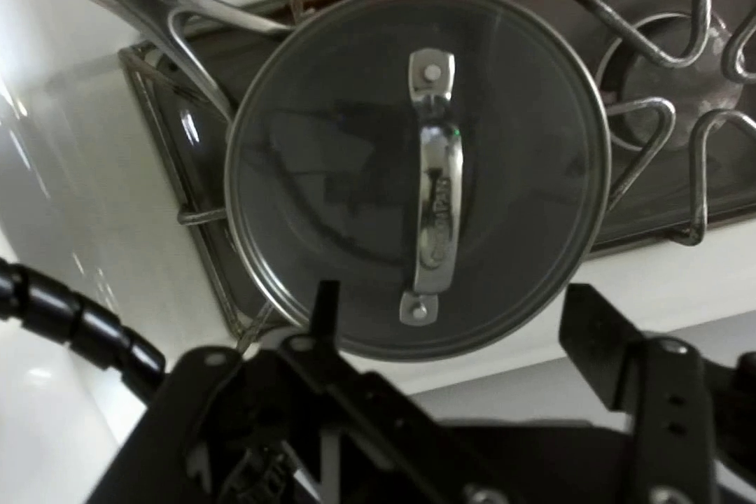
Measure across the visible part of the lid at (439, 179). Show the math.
True size ≈ 17.2 cm
Endpoints: (226, 179), (607, 179)
Size in the image = 607 - 226 = 381 px
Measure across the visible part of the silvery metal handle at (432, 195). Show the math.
True size ≈ 12.0 cm
Endpoints: (427, 324), (438, 50)
Size in the image = √((438 - 427)² + (324 - 50)²) = 274 px
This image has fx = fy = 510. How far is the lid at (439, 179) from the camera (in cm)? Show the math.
Depth = focal length × true size / size in the image = 510 × 17.2 / 381 = 23.0 cm
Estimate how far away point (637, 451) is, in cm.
7.8
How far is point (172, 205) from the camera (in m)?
0.357
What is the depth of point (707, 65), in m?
0.325
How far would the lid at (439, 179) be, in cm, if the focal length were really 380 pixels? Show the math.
Depth = focal length × true size / size in the image = 380 × 17.2 / 381 = 17.2 cm
